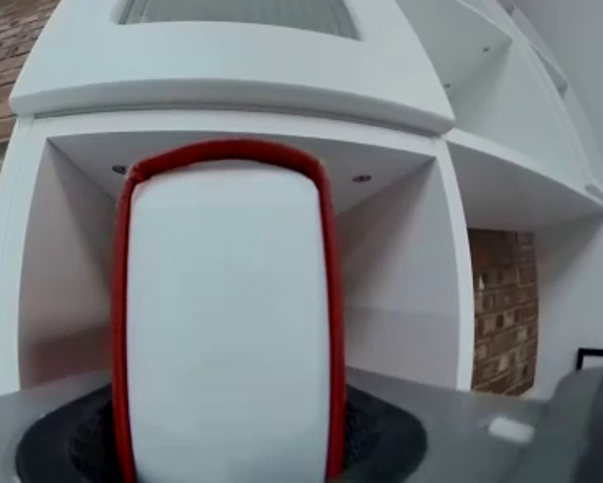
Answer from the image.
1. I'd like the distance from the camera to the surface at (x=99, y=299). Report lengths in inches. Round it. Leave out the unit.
6
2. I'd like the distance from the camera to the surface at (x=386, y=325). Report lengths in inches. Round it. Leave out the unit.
9
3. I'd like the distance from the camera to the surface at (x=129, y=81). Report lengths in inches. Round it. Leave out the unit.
4
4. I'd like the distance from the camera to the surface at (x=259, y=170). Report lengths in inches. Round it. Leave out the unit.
3
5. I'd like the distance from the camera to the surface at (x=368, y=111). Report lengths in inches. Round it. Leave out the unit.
6
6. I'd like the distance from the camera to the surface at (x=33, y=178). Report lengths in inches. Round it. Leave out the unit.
3
